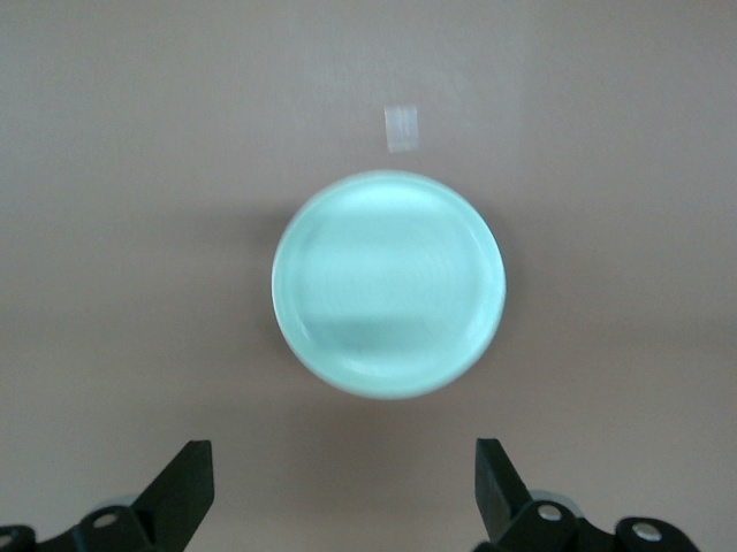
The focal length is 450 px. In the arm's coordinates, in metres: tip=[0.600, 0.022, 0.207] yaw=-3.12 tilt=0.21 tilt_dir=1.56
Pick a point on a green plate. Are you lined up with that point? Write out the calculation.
Green plate: pixel (387, 275)
Going straight down, the gripper lands at: (360, 280)
Gap right in the image ≈ 0.022 m
Gap up in the image ≈ 0.004 m
Image right, in the arm's axes = (cos(yaw), sin(yaw)) = (cos(-3.12), sin(-3.12)) = (-1.000, -0.022)
Image up, in the arm's axes = (-sin(yaw), cos(yaw)) = (0.022, -1.000)
Move = gap right × image right + gap up × image up = 0.022 × (-1.000, -0.022) + 0.004 × (0.022, -1.000) = (-0.022, -0.004) m
Target = tip + move = (0.600, 0.022) + (-0.022, -0.004) = (0.578, 0.018) m
Distance to move = √((-0.022)² + (-0.004)²) = 0.022 m
Lined up (within 0.02 m)? 0.022 ≥ 0.02, so no
